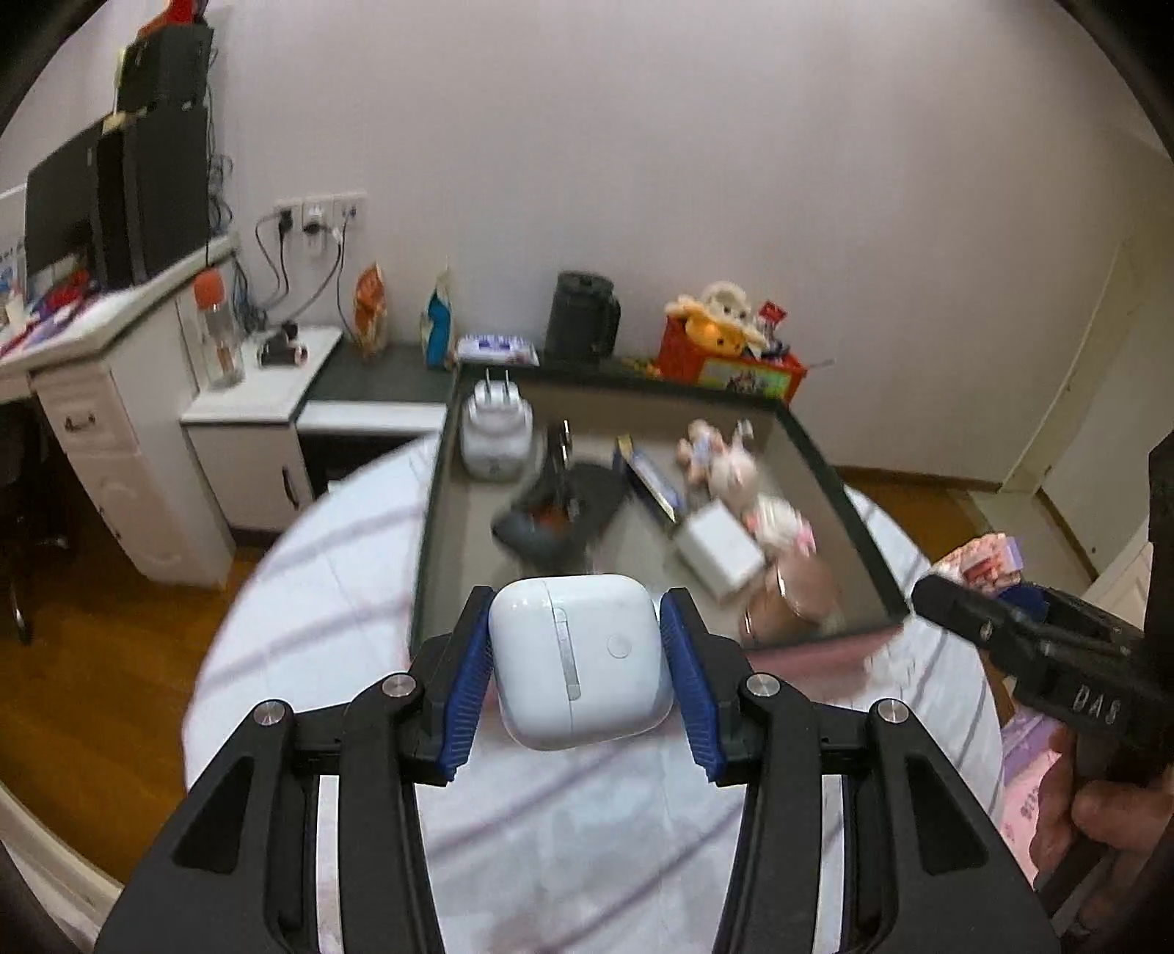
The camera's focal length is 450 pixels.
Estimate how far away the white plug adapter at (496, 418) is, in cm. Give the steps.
Actual span ≈ 6.9 cm
Endpoints: (496, 380), (496, 479)
Span in the image = 479 − 380 = 99 px
Depth = focal length × actual span ÷ span in the image = 450 × 6.9 ÷ 99 = 31.4 cm
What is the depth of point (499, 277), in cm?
100.8
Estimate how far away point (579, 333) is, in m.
0.986
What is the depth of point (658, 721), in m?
0.106
